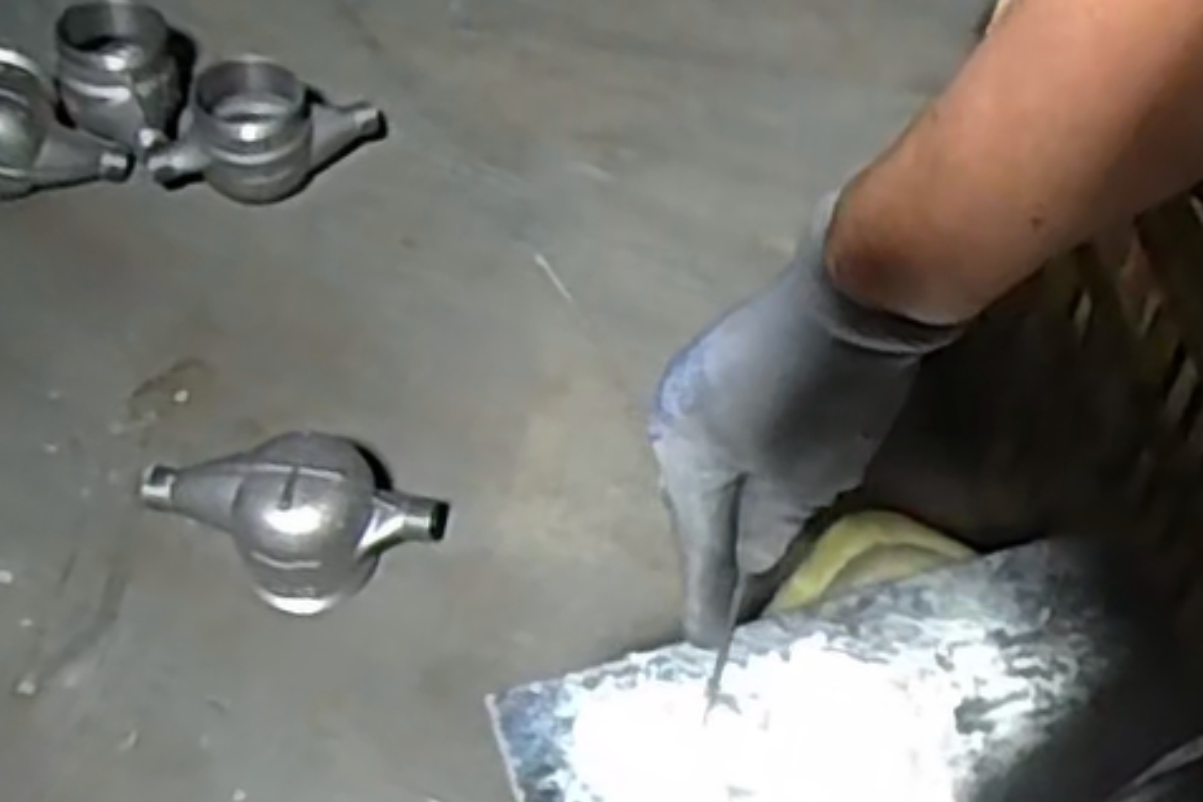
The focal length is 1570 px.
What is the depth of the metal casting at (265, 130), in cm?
107.8
